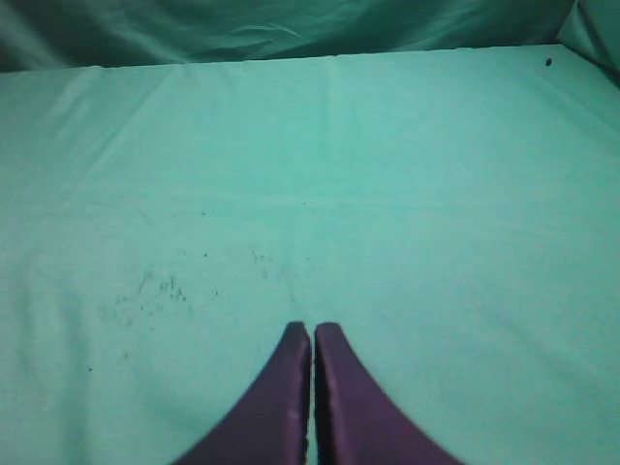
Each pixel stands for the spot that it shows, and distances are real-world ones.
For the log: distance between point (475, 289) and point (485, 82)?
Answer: 32.6 centimetres or so.
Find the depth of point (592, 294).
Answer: I'd estimate 29.9 centimetres.
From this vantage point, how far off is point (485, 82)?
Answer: It's 55.0 centimetres away.
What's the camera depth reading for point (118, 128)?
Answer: It's 55.1 centimetres away.
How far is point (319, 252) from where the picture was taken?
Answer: Approximately 35.3 centimetres.
